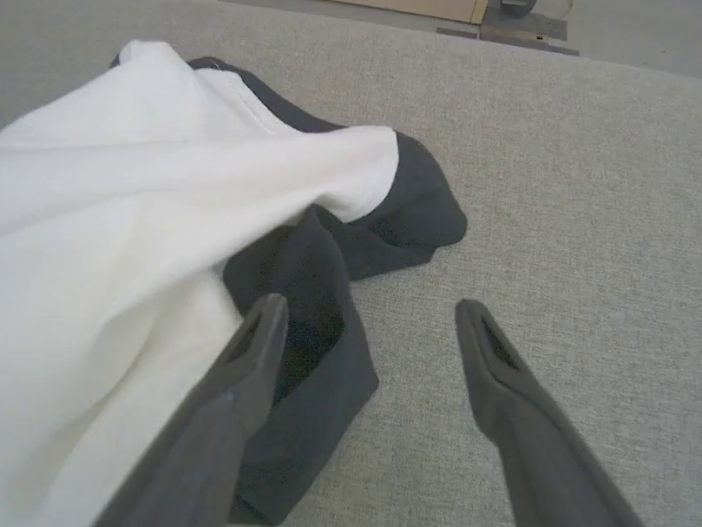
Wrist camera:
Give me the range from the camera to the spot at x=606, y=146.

around 23.3 centimeters

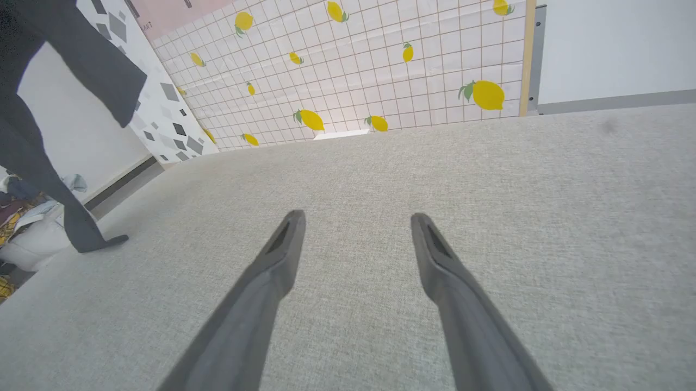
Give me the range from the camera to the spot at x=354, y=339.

around 15.7 centimeters

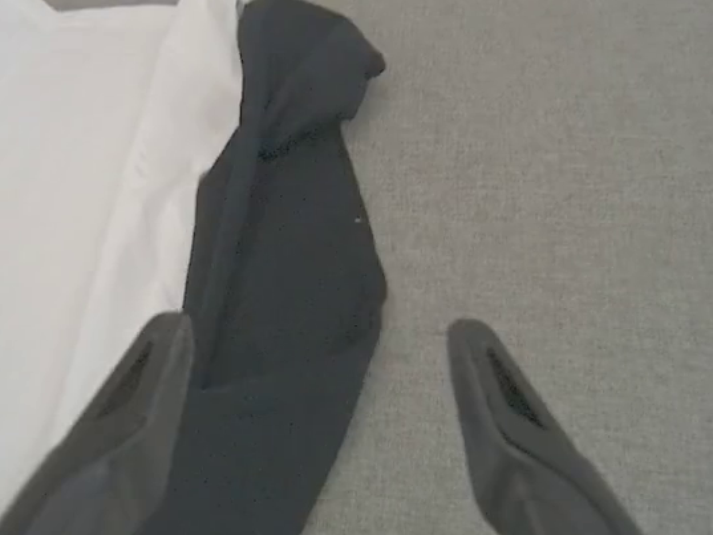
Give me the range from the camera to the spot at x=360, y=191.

around 30.5 centimeters

